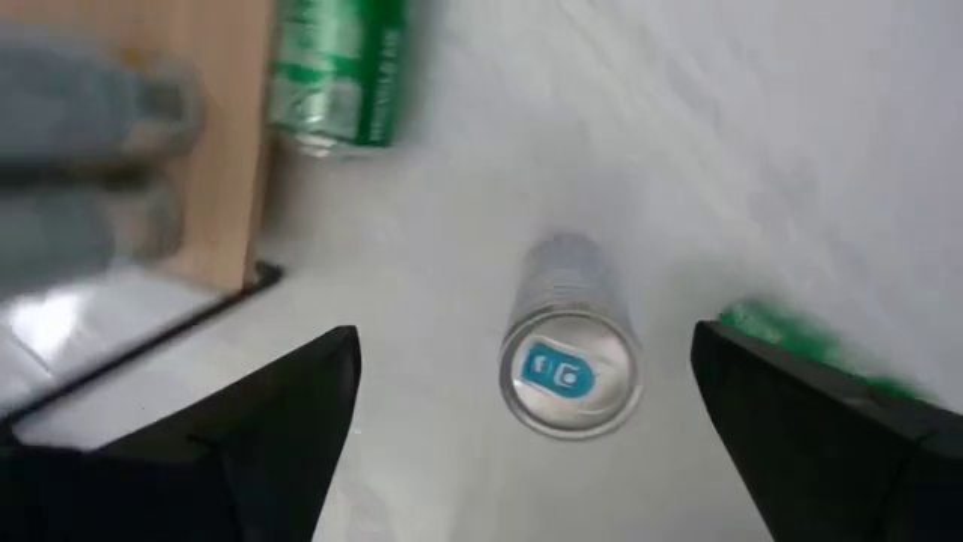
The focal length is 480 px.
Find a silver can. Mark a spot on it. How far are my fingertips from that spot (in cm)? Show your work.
Where the fingertips would meet: pixel (522, 353), depth ≈ 10.9 cm
Silver can: pixel (569, 377), depth ≈ 17.3 cm
Forward = object depth − fingertip depth = 17.3 − 10.9 = 6.4 cm
Right of the fingertips ≈ 2.3 cm
Down from the fingertips ≈ 1.9 cm
Total distance = √(forward² + right² + down²) = √(6.4² + 2.3² + 1.9²) = 7.1 cm
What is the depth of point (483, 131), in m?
0.283
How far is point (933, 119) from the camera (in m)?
0.246
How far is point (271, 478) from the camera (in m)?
0.068
